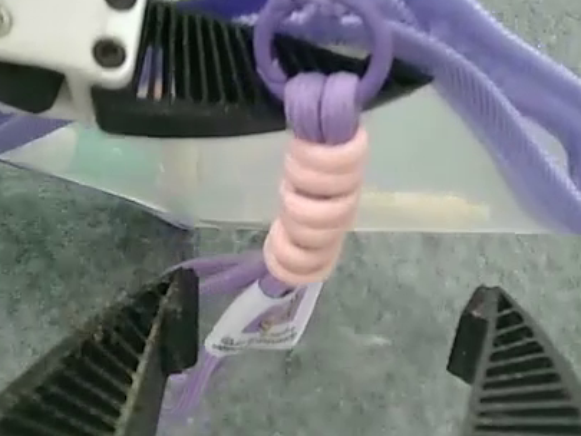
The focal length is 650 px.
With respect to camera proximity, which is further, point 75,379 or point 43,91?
point 43,91

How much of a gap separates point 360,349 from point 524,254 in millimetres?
124

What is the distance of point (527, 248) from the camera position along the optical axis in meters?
0.394

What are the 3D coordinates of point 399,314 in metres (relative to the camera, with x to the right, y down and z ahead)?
(0.058, 0.051, 0.351)

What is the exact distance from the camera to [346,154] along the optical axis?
0.129 meters

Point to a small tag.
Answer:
[260,323]

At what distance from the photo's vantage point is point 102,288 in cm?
30.6

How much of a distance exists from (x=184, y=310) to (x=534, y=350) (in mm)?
59

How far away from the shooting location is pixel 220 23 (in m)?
0.134

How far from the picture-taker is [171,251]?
1.064ft

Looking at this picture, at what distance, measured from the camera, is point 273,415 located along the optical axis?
12.17 inches

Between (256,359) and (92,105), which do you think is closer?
(92,105)

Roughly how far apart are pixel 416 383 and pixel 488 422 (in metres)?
0.259

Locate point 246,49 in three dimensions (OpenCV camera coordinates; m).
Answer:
(-0.009, -0.035, 0.133)

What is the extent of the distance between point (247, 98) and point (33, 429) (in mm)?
74

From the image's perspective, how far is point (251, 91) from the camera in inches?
5.21

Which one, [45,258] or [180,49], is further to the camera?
[45,258]

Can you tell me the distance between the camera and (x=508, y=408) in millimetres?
91
